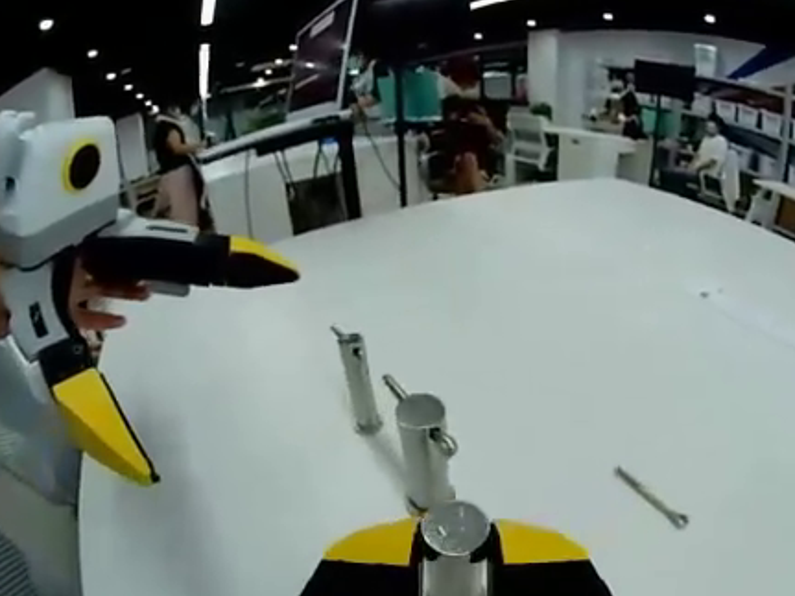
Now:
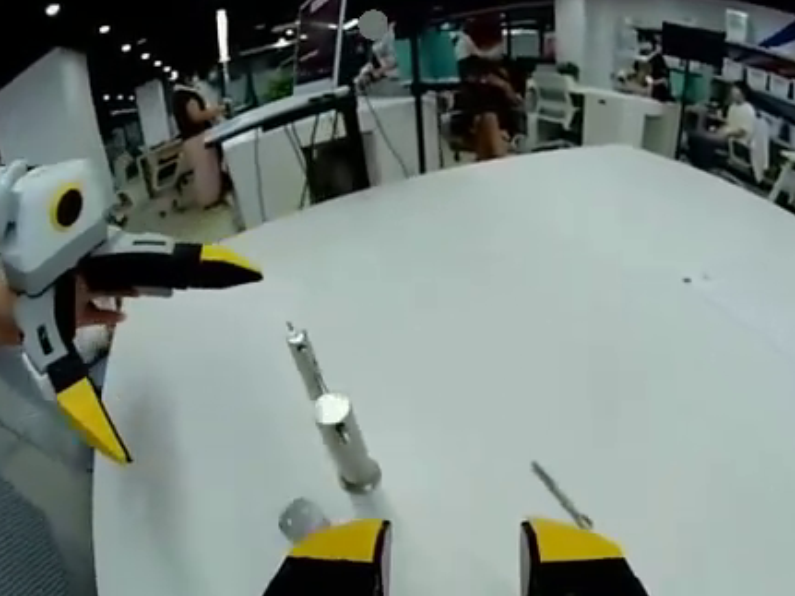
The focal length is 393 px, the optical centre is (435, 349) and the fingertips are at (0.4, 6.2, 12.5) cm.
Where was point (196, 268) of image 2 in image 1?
[222, 262]
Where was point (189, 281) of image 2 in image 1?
[211, 277]
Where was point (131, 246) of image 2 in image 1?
[145, 230]
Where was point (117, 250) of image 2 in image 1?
[128, 233]
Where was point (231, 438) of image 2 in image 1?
[254, 460]
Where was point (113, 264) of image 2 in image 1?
[121, 250]
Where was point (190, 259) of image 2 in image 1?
[216, 250]
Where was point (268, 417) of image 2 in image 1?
[298, 438]
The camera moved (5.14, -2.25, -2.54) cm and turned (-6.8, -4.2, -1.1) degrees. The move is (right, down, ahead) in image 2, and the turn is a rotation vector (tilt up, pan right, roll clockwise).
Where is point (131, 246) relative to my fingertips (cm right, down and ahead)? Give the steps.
In image 1: (145, 230)
Lens distortion: large, but it mostly cancels out here
With the camera's turn undone = (145, 230) rotated by (6.8, 4.2, 1.1) degrees = (179, 179)
Shift in y = 179 - 246 = -67 px
Pixels from centre = 179 - 349 = -170 px
Depth = (focal length * move down - pixels from centre * move ahead) / shift = (393 * (-2.25) - (-170) * (-2.54)) / (-67) = (-884.25 - 431.8) / (-67) = -1316.05 / (-67) = 19.6 cm
Right of the camera ~ -20.2 cm
Down from the camera ~ -6.9 cm
From the fingertips = (right, down, depth) - fingertips = (-20.2, -6.9, 19.6) - (0.4, 6.2, 12.5) = (-20.6, -13.1, 7.1) cm
Between the fingers? no
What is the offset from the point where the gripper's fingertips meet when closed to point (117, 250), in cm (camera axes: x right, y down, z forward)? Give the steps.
In image 1: (128, 233)
Lens distortion: large, but it mostly cancels out here
With the camera's turn undone = (128, 233) rotated by (6.8, 4.2, 1.1) degrees = (163, 182)
Shift in y = 182 - 250 = -68 px
Pixels from centre = 182 - 349 = -167 px
Depth = (focal length * move down - pixels from centre * move ahead) / shift = (393 * (-2.25) - (-167) * (-2.54)) / (-68) = (-884.25 - 424.18) / (-68) = -1308.43 / (-68) = 19.2 cm
Right of the camera ~ -21.4 cm
Down from the camera ~ -6.7 cm
From the fingertips = (right, down, depth) - fingertips = (-21.4, -6.7, 19.2) - (0.4, 6.2, 12.5) = (-21.8, -12.9, 6.7) cm
Between the fingers? no
